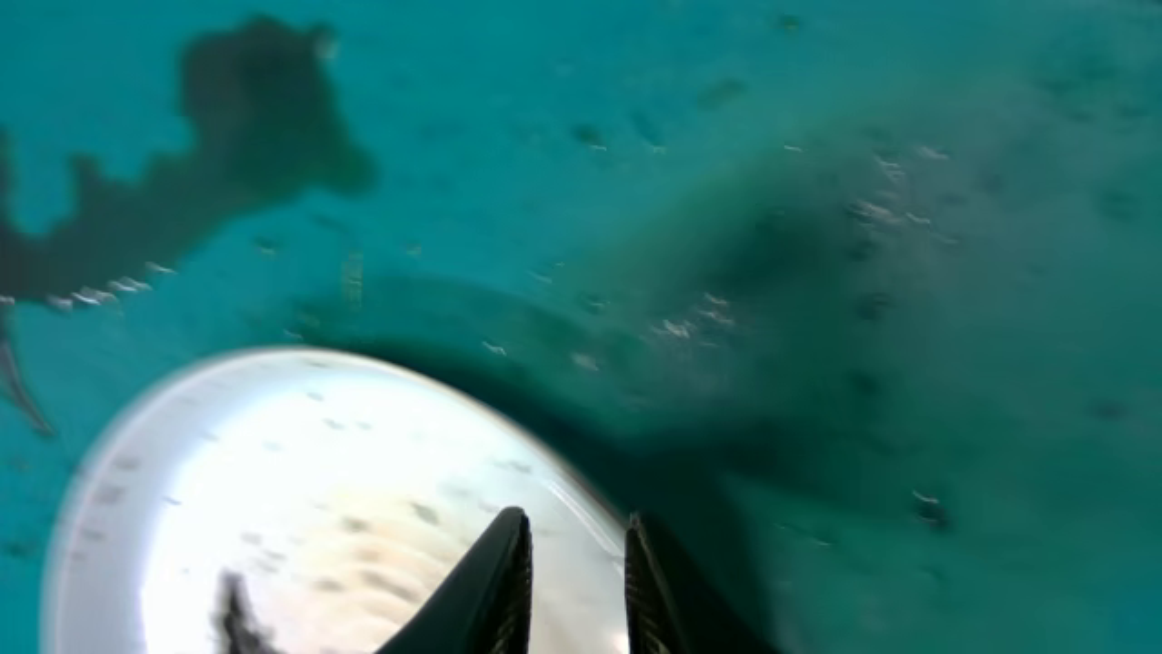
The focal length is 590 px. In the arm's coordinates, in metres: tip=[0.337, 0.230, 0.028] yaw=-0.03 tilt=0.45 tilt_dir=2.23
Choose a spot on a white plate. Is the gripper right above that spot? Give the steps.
White plate: pixel (304, 471)
Spot straight below the gripper: (619, 477)
Gap right in the image ≈ -0.074 m
Gap up in the image ≈ -0.004 m
Image right, in the arm's axes = (cos(yaw), sin(yaw)) = (cos(-0.03), sin(-0.03)) = (1.000, -0.030)
Image up, in the arm's axes = (-sin(yaw), cos(yaw)) = (0.030, 1.000)
Move = gap right * image right + gap up * image up = -0.074 * (1.000, -0.030) + (-0.004) * (0.030, 1.000) = (-0.074, -0.002) m
New position = tip + move = (0.337, 0.230) + (-0.074, -0.002) = (0.263, 0.228) m
Length of the move = sqrt((-0.074)^2 + (-0.002)^2) = 0.074 m
Lined up (within 0.02 m)? 0.074 >= 0.02, so no
